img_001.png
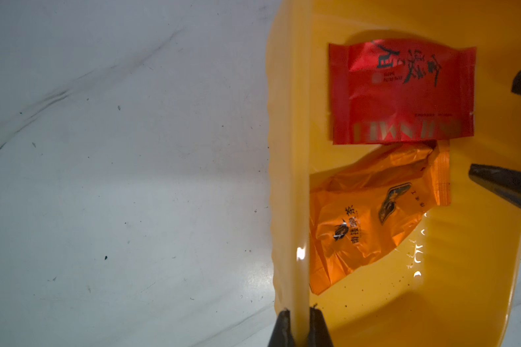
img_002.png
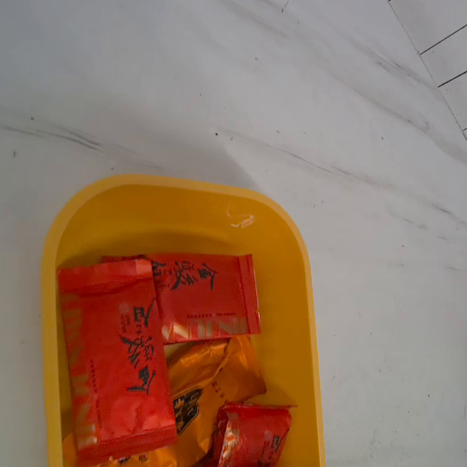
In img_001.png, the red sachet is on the right.
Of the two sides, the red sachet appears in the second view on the left.
